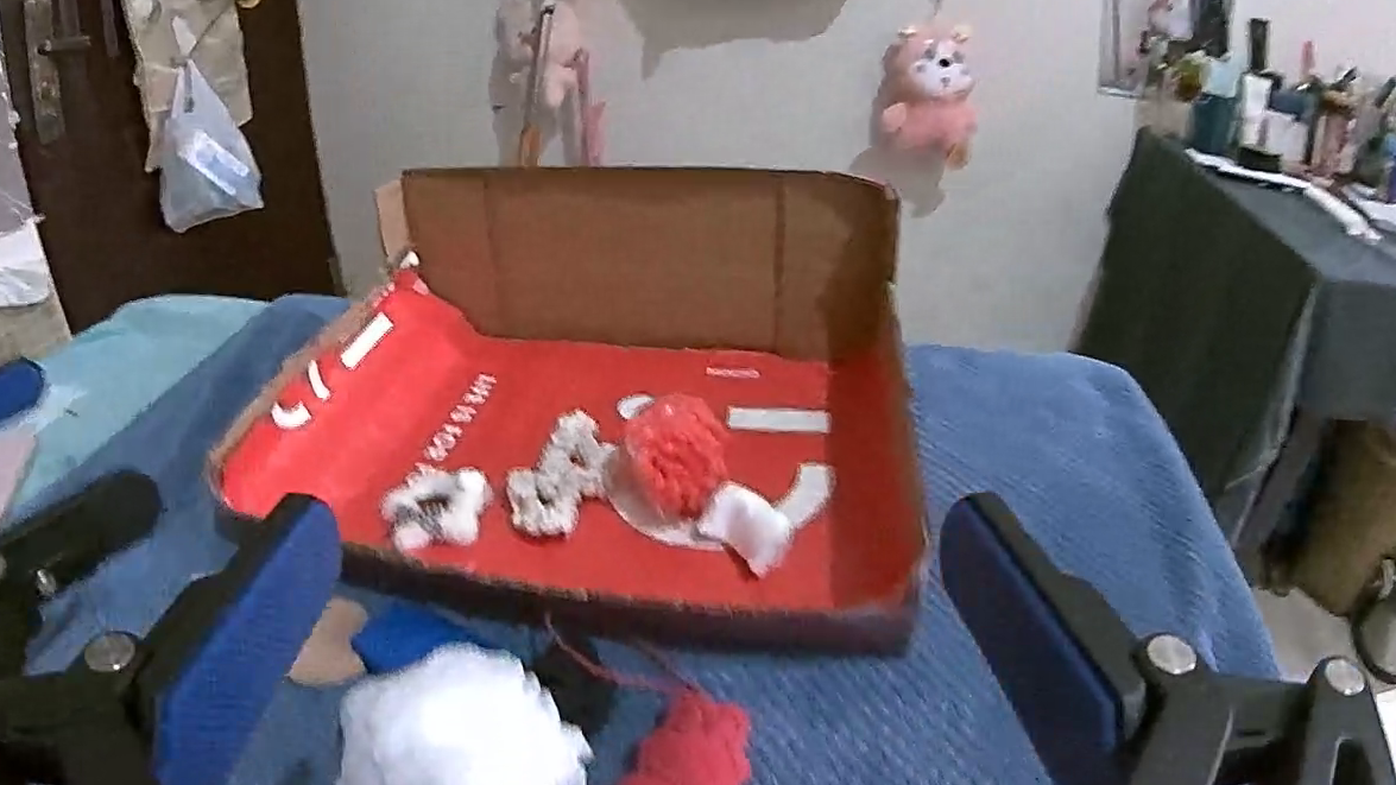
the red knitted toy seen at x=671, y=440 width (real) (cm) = 5.4
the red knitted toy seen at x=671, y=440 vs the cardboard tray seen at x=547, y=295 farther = cardboard tray
